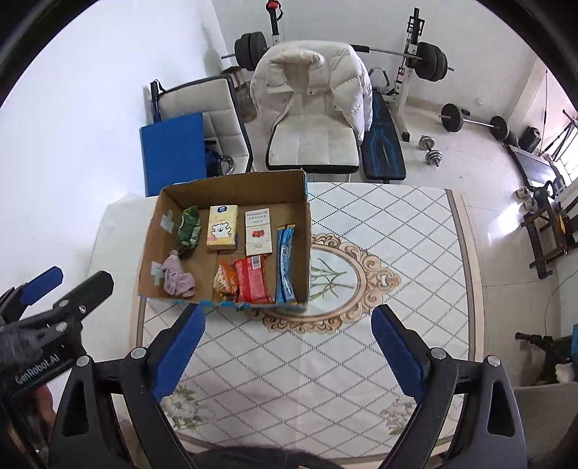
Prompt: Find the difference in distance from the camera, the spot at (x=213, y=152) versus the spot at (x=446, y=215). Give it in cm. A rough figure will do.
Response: 51

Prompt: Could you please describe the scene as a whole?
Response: A gripper with black and blue jaws is positioned above a table covered with a tile-patterned cloth, on which an open box holds several small packages and crumpled items. Beyond the table are a chair with a white padded jacket draped over it, a folded seat and a blue panel. Barbells, dumbbells and other exercise equipment stand on the pale tiled floor near the white walls.

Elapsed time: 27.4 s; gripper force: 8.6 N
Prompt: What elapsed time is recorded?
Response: 27.4 s

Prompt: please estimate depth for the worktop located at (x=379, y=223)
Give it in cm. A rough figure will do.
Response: 47

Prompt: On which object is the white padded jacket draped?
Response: A chair

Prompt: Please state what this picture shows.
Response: The picture shows a table with a patterned covering and an open cardboard box of small items on it, viewed from above between the black jaws of a gripper, with exercise equipment in the background.

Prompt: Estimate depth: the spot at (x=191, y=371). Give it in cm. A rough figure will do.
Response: 40

